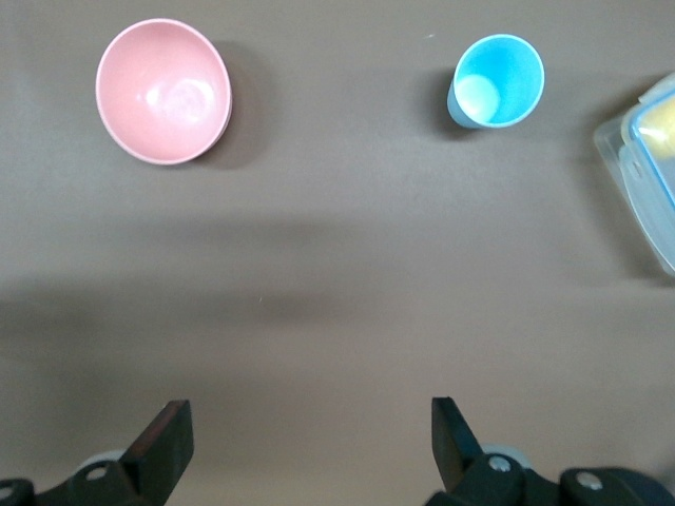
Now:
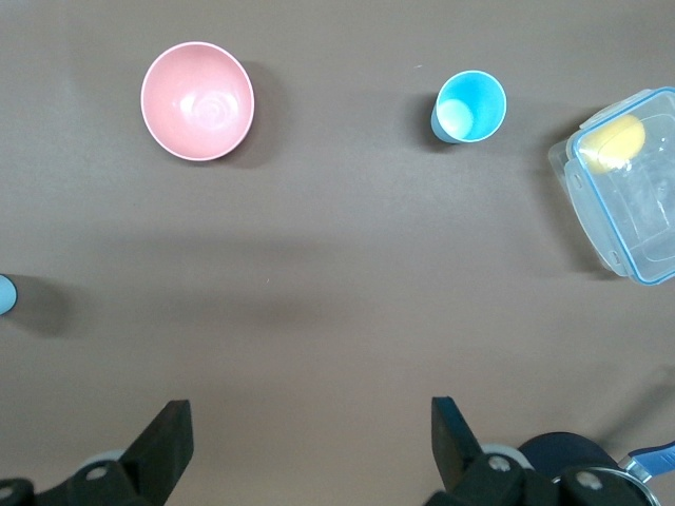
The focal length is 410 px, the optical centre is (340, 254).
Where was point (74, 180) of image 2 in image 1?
[35, 191]
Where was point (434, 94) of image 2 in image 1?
[450, 69]
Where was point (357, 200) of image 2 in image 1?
[360, 202]
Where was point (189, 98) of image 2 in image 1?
[156, 89]
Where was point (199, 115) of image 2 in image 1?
[170, 109]
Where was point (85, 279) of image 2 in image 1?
[56, 303]
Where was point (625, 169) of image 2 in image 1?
out of view
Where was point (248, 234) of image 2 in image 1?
[235, 246]
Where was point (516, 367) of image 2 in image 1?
[557, 392]
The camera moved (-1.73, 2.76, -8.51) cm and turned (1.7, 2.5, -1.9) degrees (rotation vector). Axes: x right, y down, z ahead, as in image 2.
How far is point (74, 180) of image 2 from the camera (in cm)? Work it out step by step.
Same point in image 1: (35, 191)
Lens distortion: small
Without the rotation = (35, 191) rotated by (-1.7, -2.5, 1.9) degrees = (10, 191)
Parallax in x = 10 - 74 = -64 px
Pixels from centre = 10 - 340 = -330 px
Depth = (focal length * move right - pixels from centre * move ahead) / parallax = (410 * (-1.73) - (-330) * (-8.51)) / (-64) = (-709.3 - 2808.3) / (-64) = -3517.6 / (-64) = 55.0 cm
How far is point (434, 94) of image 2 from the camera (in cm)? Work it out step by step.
Same point in image 1: (450, 69)
Lens distortion: small
Without the rotation = (450, 69) rotated by (-1.7, -2.5, 1.9) degrees = (435, 89)
Parallax in y = 89 - 94 = -5 px, too small to triangulate
Depth by eye ≈ 51.8 cm
